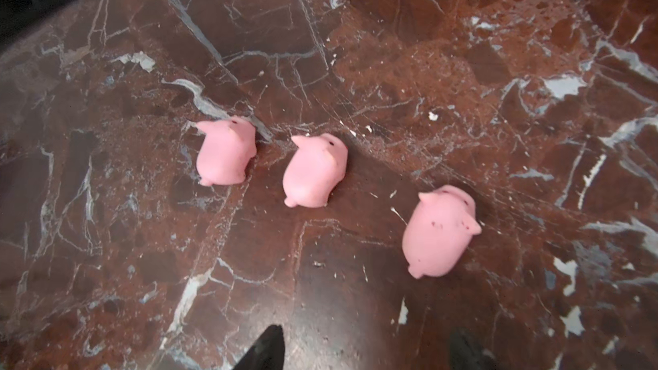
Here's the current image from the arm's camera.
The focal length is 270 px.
Operator: I need the width of the pink pig at [441, 229]. No need to be exact.
Robot: 4 centimeters.
Operator: How far from the camera would you say the pink pig at [441, 229] is? No need to be exact.
Robot: 13 centimeters.
